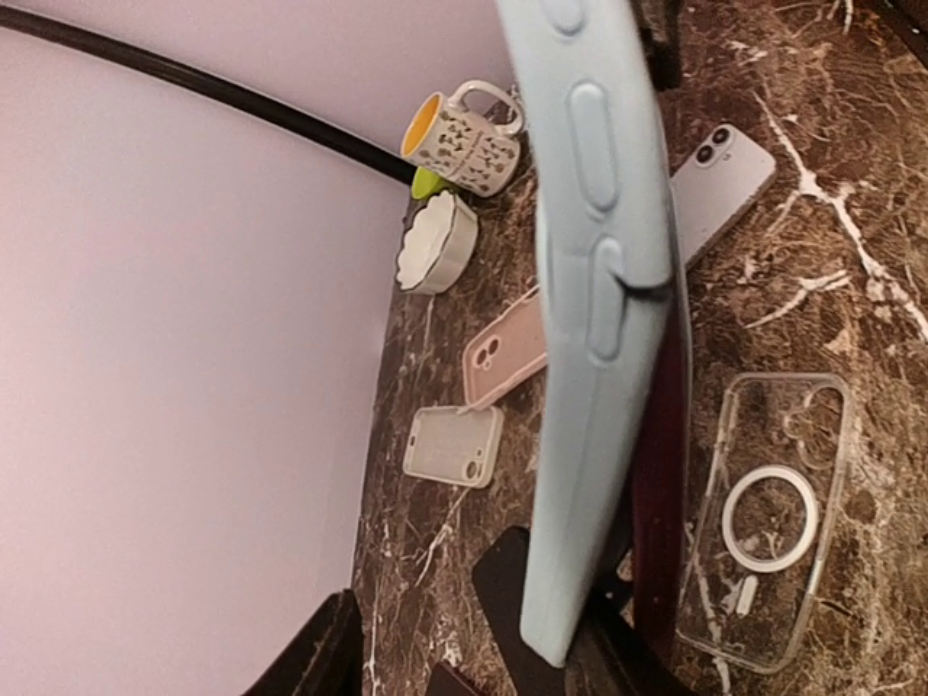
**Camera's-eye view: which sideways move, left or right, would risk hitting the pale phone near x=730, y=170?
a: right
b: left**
a

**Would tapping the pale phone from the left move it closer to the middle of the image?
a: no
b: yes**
a

